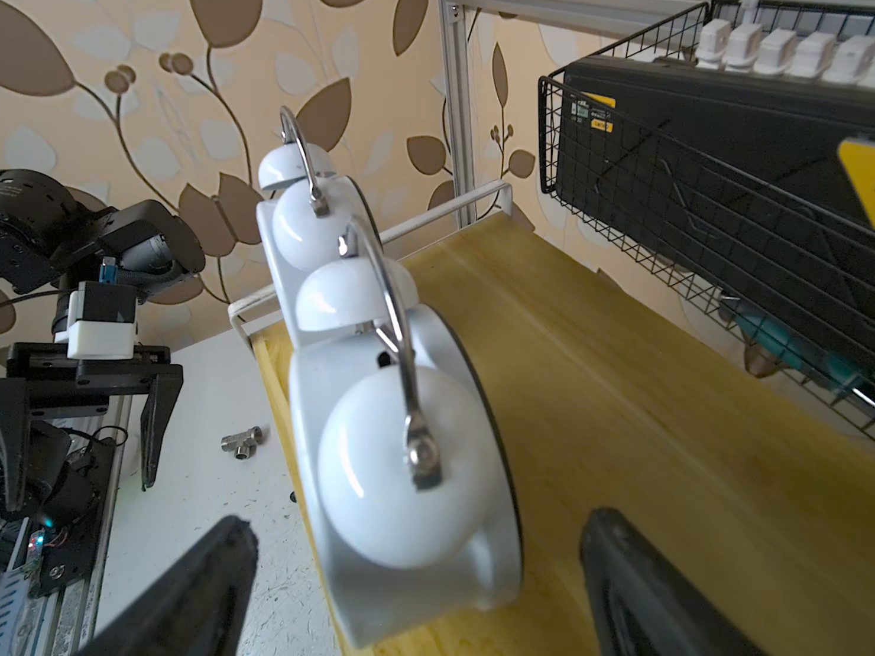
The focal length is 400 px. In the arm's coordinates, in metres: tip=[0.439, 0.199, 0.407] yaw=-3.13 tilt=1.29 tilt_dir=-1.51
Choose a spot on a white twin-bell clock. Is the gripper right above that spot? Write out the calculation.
White twin-bell clock: pixel (399, 457)
Going straight down, the gripper lands at: (413, 539)
Gap right in the image ~ 0.000 m
Gap up in the image ~ 0.006 m
Image right, in the arm's axes = (cos(yaw), sin(yaw)) = (cos(-3.13), sin(-3.13)) = (-1.000, -0.012)
Image up, in the arm's axes = (-sin(yaw), cos(yaw)) = (0.012, -1.000)
Move = gap right * image right + gap up * image up = 0.000 * (-1.000, -0.012) + 0.006 * (0.012, -1.000) = (0.000, -0.006) m
Target = tip + move = (0.439, 0.199) + (0.000, -0.006) = (0.439, 0.193) m
Length of the move = sqrt(0.000**2 + (-0.006)**2) = 0.006 m
Lined up (within 0.02 m)? 0.006 < 0.02, so yes
